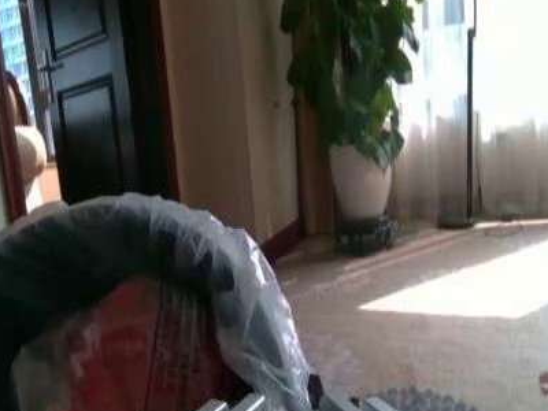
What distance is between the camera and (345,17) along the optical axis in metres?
2.05

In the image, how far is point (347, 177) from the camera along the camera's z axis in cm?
224.4

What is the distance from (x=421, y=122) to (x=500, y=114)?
0.43m

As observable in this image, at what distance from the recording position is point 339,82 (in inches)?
85.98

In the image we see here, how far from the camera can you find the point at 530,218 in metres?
2.52

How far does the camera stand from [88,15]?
7.543ft

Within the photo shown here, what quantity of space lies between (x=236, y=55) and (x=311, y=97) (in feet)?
1.42

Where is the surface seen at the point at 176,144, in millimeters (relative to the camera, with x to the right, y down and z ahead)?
(-502, -229, 2274)

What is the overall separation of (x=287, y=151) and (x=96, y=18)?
1.13 meters

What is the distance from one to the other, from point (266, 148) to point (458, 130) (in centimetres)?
116.7

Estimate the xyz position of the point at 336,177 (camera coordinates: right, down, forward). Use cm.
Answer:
(31.4, -10.3, 229.9)

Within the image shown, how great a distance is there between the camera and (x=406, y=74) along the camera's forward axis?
2123 millimetres

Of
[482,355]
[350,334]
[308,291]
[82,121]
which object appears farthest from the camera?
[82,121]

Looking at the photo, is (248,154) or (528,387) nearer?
(528,387)

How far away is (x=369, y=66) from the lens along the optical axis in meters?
2.07

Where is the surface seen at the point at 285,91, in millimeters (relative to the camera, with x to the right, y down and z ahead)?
(62, -484, 2582)

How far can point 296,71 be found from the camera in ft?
7.68

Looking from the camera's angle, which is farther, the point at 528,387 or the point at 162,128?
the point at 162,128

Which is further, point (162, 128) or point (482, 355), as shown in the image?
point (162, 128)

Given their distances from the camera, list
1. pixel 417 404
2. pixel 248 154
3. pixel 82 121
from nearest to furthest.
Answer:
pixel 417 404
pixel 248 154
pixel 82 121

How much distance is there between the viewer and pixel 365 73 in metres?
2.06

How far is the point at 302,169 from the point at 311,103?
1.486 feet

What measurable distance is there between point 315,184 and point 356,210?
0.47 meters
